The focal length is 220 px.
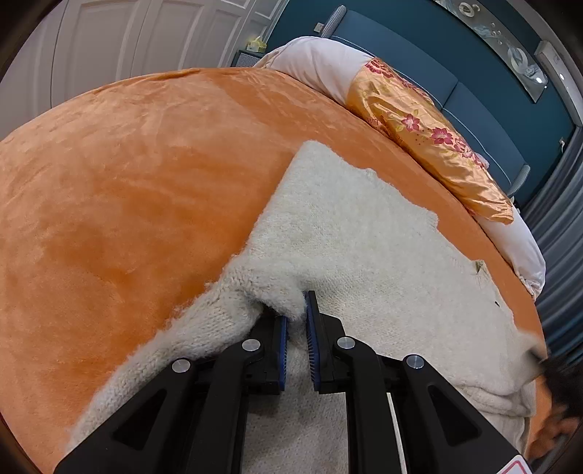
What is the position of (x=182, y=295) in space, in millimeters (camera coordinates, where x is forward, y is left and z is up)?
(95, 52, -24)

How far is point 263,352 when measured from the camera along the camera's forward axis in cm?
7.4

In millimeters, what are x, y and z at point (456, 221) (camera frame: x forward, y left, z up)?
(416, -375, 52)

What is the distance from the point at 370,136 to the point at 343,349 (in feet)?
1.835

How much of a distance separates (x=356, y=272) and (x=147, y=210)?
139 millimetres

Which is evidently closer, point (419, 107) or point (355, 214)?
point (355, 214)

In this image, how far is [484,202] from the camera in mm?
548

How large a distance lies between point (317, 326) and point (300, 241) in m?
0.061

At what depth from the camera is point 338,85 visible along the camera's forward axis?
1.933 ft

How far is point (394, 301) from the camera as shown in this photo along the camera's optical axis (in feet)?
0.498

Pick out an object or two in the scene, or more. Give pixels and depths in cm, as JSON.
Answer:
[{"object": "floral pillow", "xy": [426, 131], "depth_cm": 55.4}, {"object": "cream knit sweater", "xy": [364, 248], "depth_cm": 16.7}]

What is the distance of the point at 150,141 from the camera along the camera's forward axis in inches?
5.72

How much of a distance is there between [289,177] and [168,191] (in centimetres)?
9.2

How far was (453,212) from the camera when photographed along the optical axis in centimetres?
45.2

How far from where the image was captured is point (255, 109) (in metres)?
0.277

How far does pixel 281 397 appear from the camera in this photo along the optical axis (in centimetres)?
8.4

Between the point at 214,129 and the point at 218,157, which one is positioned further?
the point at 214,129
